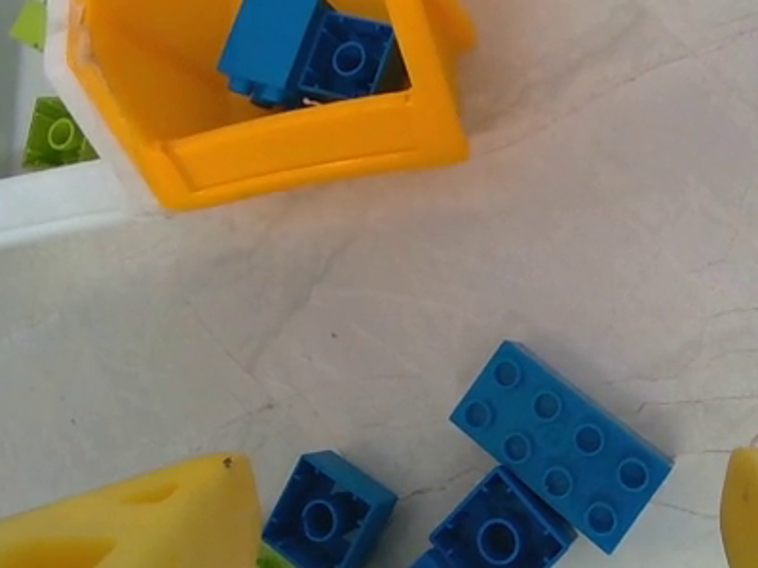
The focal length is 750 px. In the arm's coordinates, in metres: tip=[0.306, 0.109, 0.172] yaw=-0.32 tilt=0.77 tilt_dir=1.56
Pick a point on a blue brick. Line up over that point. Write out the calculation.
Blue brick: pixel (580, 458)
Where the gripper would land: (620, 446)
Offset right in the picture ≈ -0.012 m
Offset up in the picture ≈ -0.003 m
Picture right, in the arm's axes = (cos(yaw), sin(yaw)) = (cos(-0.32), sin(-0.32)) = (0.949, -0.315)
Picture up, in the arm's axes = (-sin(yaw), cos(yaw)) = (0.315, 0.949)
Move = offset right · picture right + offset up · picture up = -0.012 · (0.949, -0.315) + (-0.003) · (0.315, 0.949) = (-0.012, 0.001) m
Target = tip + move = (0.306, 0.109) + (-0.012, 0.001) = (0.294, 0.110) m
Length of the move = √((-0.012)² + 0.001²) = 0.012 m
Lined up already (within 0.02 m)? 0.012 < 0.02, so yes
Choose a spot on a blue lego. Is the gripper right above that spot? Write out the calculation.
Blue lego: pixel (329, 515)
Where the gripper would land: (620, 446)
Offset right in the picture ≈ -0.099 m
Offset up in the picture ≈ -0.023 m
Picture right, in the arm's axes = (cos(yaw), sin(yaw)) = (cos(-0.32), sin(-0.32)) = (0.949, -0.315)
Picture up, in the arm's axes = (-sin(yaw), cos(yaw)) = (0.315, 0.949)
Move = offset right · picture right + offset up · picture up = -0.099 · (0.949, -0.315) + (-0.023) · (0.315, 0.949) = (-0.101, 0.009) m
Target = tip + move = (0.306, 0.109) + (-0.101, 0.009) = (0.205, 0.118) m
Length of the move = √((-0.101)² + 0.009²) = 0.101 m
Lined up (within 0.02 m)? 0.101 ≥ 0.02, so no
